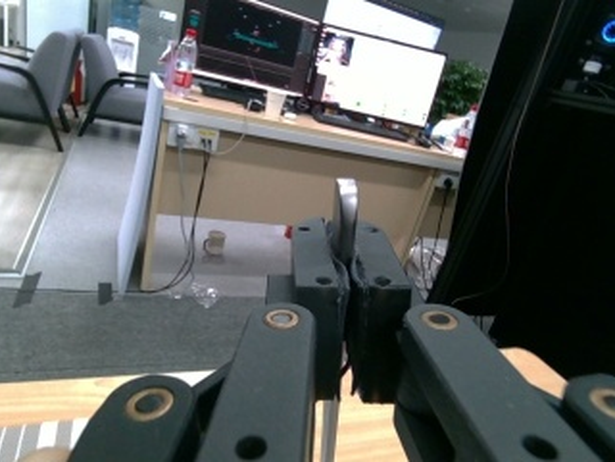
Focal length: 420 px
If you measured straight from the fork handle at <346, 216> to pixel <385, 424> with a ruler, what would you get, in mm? It comes to 395mm.
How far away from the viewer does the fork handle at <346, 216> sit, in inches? I'd say 3.6in.
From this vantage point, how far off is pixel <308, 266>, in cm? Roughly 8.8cm from the viewpoint.
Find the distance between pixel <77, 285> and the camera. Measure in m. Maybe 1.543m.
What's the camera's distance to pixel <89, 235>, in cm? I'd estimate 189.3cm.
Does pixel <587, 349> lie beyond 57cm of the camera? Yes.
